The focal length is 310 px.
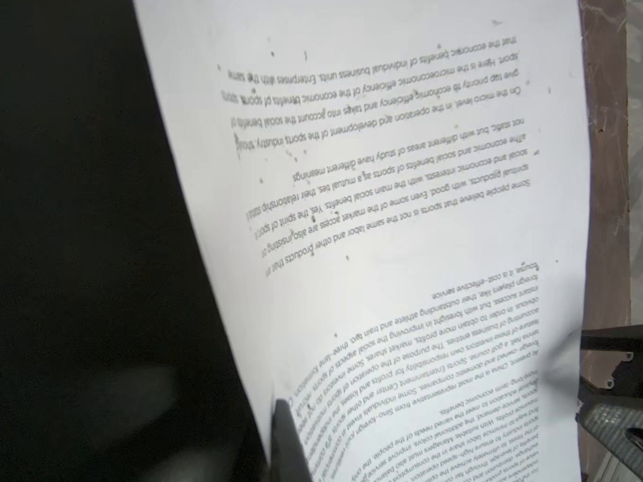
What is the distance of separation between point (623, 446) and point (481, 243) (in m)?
0.11

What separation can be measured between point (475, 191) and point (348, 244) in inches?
2.69

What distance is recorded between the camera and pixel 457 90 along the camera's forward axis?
0.15m

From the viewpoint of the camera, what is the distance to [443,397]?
0.16 m

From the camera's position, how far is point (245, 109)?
0.09 meters

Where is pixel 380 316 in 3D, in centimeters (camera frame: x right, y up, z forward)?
(2.4, -3.0, 14.0)

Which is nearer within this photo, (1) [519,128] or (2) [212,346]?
(2) [212,346]

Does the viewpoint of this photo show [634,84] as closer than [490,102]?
No

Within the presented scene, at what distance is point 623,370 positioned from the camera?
0.22 metres

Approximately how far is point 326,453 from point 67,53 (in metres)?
0.15

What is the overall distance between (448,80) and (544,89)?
61 mm

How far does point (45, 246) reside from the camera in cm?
6.6

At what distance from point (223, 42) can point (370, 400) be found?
0.14 m

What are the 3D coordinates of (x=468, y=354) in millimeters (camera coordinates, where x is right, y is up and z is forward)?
(69, -51, 167)

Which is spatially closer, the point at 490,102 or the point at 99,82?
the point at 99,82

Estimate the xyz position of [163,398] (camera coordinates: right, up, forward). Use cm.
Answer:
(-4.6, -4.3, 8.6)

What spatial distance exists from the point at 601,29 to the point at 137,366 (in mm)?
499

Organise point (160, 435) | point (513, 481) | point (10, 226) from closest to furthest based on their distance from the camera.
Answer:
point (10, 226)
point (160, 435)
point (513, 481)

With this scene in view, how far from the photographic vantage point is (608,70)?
39.5cm

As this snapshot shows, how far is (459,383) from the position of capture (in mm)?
167

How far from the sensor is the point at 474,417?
175mm

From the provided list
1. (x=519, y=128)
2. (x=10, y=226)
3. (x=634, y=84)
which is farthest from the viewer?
(x=634, y=84)

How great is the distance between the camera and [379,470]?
0.15 meters
